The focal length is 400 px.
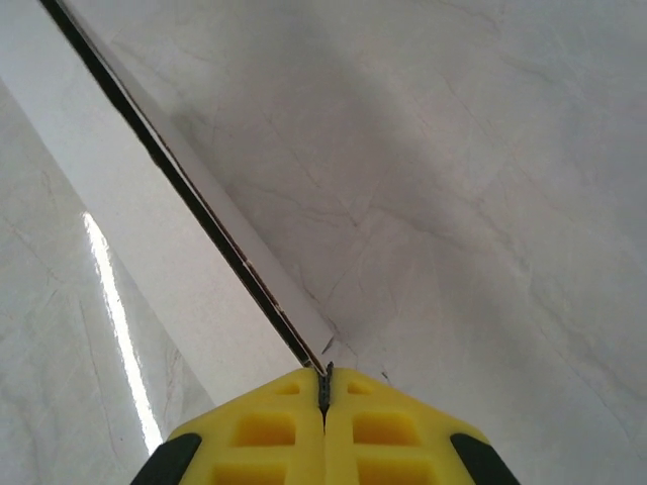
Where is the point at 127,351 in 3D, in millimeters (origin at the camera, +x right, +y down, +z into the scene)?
(-120, 67, 248)

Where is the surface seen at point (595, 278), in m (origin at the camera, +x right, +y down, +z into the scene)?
(0.174, 0.022, 0.247)

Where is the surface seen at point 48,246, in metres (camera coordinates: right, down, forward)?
(-0.183, 0.001, 0.266)

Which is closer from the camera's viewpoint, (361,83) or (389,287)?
(389,287)

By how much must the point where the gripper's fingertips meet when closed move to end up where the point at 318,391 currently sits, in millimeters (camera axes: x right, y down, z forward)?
(-1, -6, -16)

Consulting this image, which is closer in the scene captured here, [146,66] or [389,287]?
[389,287]

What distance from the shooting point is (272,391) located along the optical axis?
0.08m

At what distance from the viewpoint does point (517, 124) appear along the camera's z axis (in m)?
0.27

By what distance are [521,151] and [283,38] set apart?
0.621 ft

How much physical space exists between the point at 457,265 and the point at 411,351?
0.202 ft

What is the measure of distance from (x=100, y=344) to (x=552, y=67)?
1.185 feet

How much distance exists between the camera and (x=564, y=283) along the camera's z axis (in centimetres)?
24.7

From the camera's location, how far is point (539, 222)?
25.6cm

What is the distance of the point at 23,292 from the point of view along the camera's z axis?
0.26 metres

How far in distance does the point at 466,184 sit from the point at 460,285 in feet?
0.22

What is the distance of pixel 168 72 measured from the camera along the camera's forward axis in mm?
293

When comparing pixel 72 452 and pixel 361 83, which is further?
pixel 361 83

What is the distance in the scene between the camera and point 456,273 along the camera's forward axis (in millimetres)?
251

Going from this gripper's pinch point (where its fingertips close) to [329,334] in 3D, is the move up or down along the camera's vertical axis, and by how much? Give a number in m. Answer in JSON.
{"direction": "down", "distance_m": 0.021}

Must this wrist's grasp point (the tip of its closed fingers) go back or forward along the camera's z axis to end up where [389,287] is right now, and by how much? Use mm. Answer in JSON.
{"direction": "forward", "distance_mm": 158}

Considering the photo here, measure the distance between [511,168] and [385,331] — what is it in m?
0.14

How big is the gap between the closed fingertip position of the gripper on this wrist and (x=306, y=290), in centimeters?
16.0

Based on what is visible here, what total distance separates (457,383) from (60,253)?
26.9cm

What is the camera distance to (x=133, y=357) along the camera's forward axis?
247 millimetres

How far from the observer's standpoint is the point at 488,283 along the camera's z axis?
249 mm
